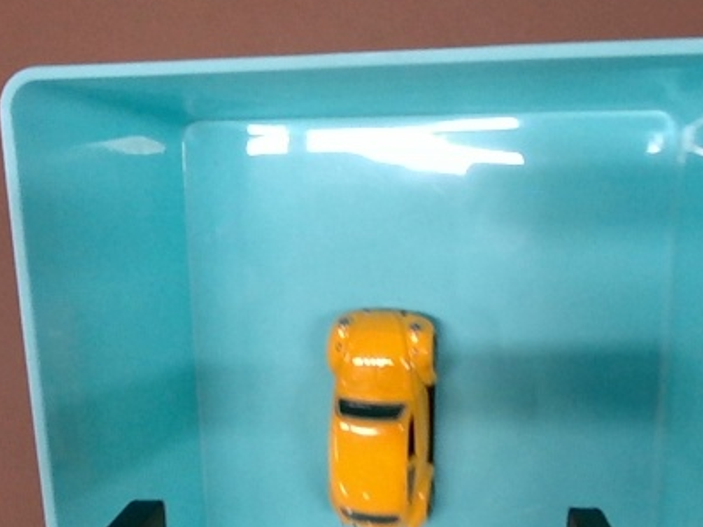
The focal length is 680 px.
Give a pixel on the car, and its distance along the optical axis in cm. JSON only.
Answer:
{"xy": [383, 422], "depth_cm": 27.9}

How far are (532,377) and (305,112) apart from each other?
0.504 feet

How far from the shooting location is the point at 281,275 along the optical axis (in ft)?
1.06

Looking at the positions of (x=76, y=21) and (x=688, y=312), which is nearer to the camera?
(x=688, y=312)

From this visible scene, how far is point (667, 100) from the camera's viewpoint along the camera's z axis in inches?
9.85

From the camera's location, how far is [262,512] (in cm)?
34.4

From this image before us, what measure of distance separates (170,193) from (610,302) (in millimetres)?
203

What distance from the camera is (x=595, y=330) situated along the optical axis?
289mm

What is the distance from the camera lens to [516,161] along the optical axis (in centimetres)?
28.9

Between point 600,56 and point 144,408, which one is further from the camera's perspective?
point 144,408

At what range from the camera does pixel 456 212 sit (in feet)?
0.98

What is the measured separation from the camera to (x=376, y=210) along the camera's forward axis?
1.009ft

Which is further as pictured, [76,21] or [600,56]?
[76,21]

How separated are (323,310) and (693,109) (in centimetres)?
17.9

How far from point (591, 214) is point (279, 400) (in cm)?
17.0

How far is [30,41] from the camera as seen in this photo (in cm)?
34.0

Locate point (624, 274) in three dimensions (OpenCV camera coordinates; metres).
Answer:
(0.118, 0.004, 0.283)

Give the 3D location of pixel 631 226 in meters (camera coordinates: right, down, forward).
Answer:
(0.119, -0.016, 0.280)
